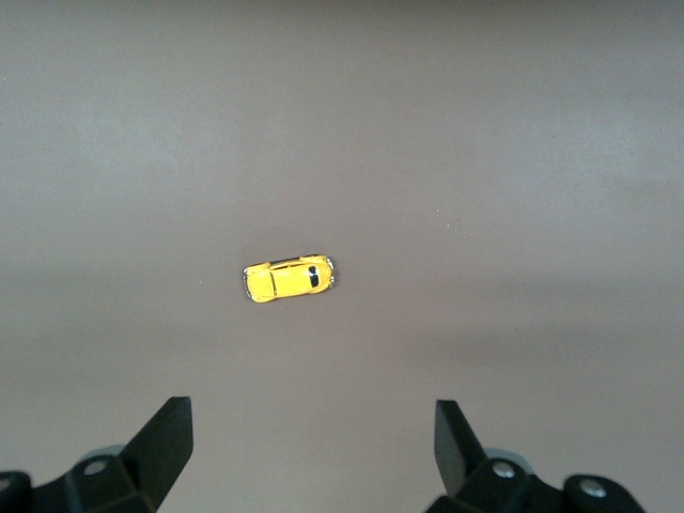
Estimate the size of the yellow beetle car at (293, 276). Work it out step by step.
Physical span ≈ 11.1 cm
Edges: (245, 285), (334, 270)
Apparent span = √((334 - 245)² + (285 - 270)²) = 90 px
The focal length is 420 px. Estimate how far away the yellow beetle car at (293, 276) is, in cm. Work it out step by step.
Distance = focal length × physical span / apparent span = 420 × 11.1 / 90 = 51.8 cm
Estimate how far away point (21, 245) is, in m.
0.526
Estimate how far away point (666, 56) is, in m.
0.482
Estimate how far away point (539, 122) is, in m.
0.496
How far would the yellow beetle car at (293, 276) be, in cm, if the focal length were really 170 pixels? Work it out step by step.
Distance = focal length × physical span / apparent span = 170 × 11.1 / 90 = 21.0 cm
